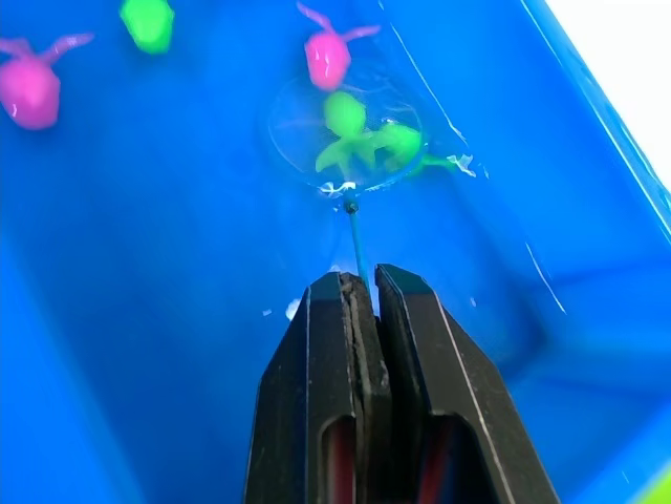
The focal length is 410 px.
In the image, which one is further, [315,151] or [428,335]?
[315,151]

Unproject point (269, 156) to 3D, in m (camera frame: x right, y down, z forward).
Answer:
(-0.028, -0.039, 0.174)

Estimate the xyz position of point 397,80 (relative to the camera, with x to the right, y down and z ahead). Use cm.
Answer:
(2.9, -7.9, 19.0)

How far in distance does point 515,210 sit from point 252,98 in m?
0.124

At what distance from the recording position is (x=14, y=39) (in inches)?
6.02

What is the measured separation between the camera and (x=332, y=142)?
177 millimetres

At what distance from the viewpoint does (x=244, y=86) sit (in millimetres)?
179

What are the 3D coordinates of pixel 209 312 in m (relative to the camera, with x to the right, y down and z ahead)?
(-0.047, 0.023, 0.153)

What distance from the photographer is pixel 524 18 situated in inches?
5.61

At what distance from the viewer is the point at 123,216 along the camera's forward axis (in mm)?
156

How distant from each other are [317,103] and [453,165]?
0.068 m

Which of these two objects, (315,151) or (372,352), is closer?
(372,352)

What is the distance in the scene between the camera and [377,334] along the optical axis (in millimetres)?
76

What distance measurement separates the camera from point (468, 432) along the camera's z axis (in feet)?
0.179

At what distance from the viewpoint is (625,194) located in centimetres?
13.7

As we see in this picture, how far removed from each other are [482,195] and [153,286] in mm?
142

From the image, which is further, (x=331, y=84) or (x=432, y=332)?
(x=331, y=84)

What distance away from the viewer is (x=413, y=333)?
2.56 inches

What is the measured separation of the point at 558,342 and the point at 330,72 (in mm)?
152

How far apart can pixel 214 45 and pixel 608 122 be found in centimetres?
15.7

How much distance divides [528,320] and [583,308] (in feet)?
0.073
